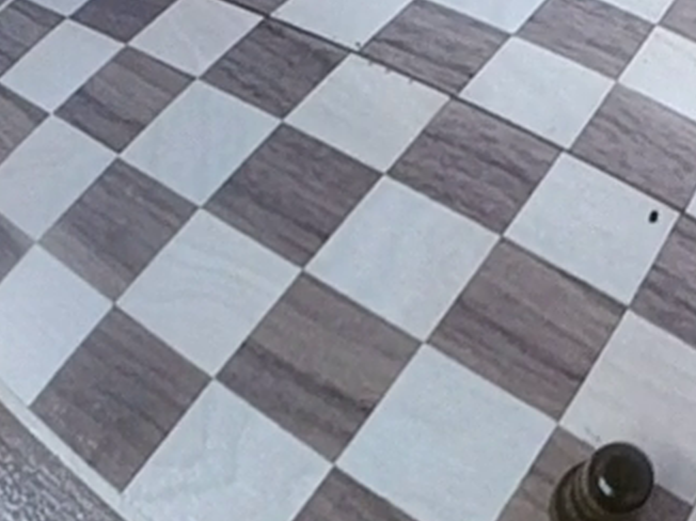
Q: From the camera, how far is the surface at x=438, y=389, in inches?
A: 5.3 inches
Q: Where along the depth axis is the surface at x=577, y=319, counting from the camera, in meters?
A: 0.140 meters
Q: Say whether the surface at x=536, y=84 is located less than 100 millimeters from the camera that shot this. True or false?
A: False
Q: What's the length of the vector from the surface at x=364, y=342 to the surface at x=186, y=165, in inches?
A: 2.5 inches
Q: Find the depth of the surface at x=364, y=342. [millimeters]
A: 142 millimeters
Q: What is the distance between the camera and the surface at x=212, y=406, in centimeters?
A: 13.9 centimeters
